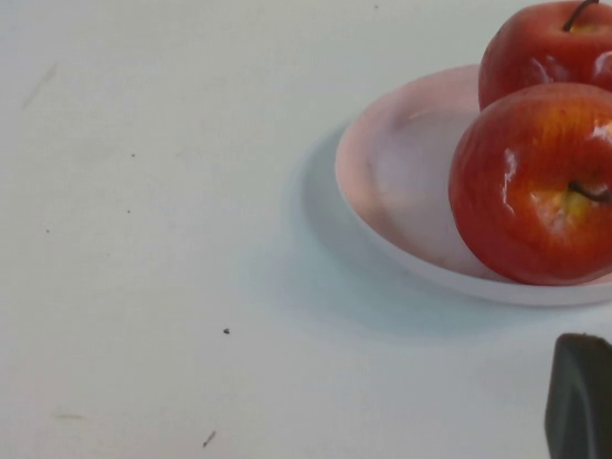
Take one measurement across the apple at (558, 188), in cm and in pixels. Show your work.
Physical size ≈ 7.8 cm
Edges: (558, 83), (558, 285)
Size in pixels = 285 - 83 = 202 px
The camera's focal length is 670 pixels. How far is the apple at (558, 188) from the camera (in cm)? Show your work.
Depth = focal length × physical size / size in pixels = 670 × 7.8 / 202 = 25.9 cm
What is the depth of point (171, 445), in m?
0.242
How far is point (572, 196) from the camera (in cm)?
24.5
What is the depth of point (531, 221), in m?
0.246
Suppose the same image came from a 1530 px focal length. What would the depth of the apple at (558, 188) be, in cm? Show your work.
Depth = focal length × physical size / size in pixels = 1530 × 7.8 / 202 = 59.1 cm
